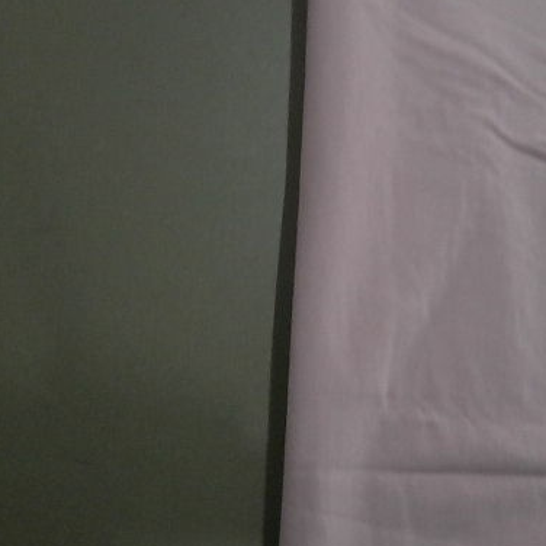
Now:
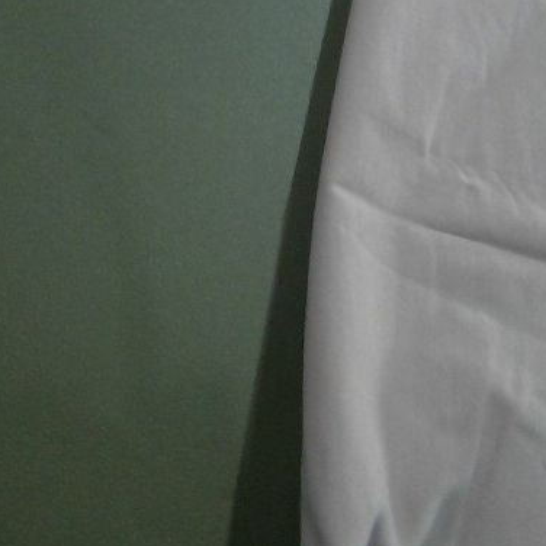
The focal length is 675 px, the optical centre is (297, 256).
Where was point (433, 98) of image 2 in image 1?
[383, 349]
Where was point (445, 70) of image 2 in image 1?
[390, 319]
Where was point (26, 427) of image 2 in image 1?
out of view
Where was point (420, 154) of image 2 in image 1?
[378, 407]
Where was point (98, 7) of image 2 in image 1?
[71, 352]
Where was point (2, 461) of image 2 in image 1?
out of view
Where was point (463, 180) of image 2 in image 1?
[422, 420]
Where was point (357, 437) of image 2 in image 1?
out of view
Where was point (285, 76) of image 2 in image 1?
[246, 366]
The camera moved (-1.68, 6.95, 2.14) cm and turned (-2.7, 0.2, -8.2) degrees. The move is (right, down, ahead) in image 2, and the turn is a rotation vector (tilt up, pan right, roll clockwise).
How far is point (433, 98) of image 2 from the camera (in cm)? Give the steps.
In image 1: (383, 349)
Lens distortion: small
Without the rotation = (383, 349) rotated by (2.7, -0.2, 8.2) degrees = (368, 328)
Shift in y = 328 - 98 = 230 px
Pixels from centre = 328 - 256 = 72 px
Depth = (focal length * move down - pixels from centre * move ahead) / shift = (675 * 6.95 - 72 * 2.14) / 230 = (4691.25 - 154.08) / 230 = 4537.17 / 230 = 19.7 cm
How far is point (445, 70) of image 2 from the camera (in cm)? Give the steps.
In image 1: (390, 319)
Lens distortion: small
Without the rotation = (390, 319) rotated by (2.7, -0.2, 8.2) degrees = (380, 299)
Shift in y = 299 - 70 = 229 px
Pixels from centre = 299 - 256 = 43 px
Depth = (focal length * move down - pixels from centre * move ahead) / shift = (675 * 6.95 - 43 * 2.14) / 229 = (4691.25 - 92.02) / 229 = 4599.23 / 229 = 20.1 cm
